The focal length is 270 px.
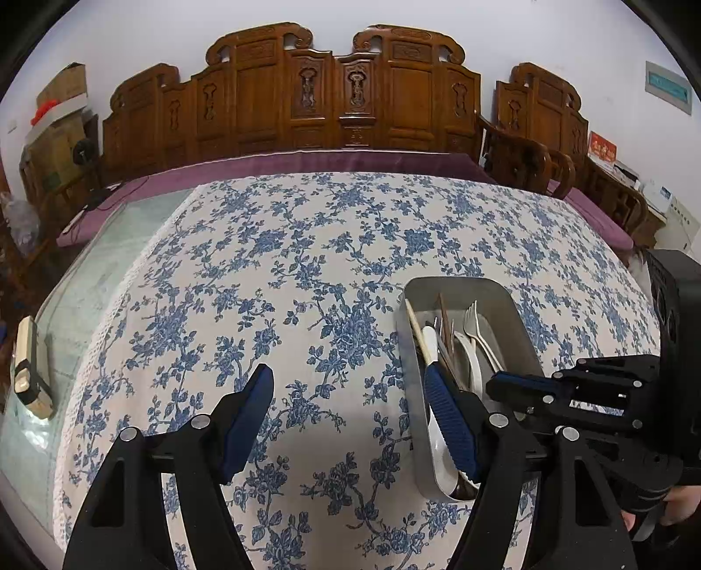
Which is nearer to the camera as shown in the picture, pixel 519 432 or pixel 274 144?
pixel 519 432

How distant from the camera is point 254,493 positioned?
0.552ft

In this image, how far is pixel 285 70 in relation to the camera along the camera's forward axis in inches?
33.81

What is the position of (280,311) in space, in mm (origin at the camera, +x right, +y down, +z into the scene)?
(-79, 15, 301)

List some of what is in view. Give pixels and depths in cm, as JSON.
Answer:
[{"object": "purple cushion", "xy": [306, 158], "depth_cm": 95.9}, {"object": "tray", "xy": [504, 315], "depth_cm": 26.1}, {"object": "blue floral tablecloth", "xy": [306, 262], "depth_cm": 35.9}, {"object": "white fork", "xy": [475, 329], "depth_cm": 27.0}]

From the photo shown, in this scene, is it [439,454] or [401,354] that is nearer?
[439,454]

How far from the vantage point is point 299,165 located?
35.90 inches

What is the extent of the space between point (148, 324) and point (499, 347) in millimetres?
430

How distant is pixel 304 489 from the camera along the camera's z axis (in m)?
0.175

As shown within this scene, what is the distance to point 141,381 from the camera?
22.5 centimetres

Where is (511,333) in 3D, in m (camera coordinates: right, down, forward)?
(0.169, 0.037, 0.246)

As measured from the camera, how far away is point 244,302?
309mm

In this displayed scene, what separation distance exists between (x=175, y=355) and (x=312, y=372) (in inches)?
6.34

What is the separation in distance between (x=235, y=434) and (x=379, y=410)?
0.170 meters

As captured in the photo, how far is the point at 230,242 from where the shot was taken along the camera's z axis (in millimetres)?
392

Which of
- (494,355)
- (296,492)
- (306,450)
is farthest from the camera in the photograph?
(494,355)

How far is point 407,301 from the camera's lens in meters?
0.243

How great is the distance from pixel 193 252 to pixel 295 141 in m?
0.923
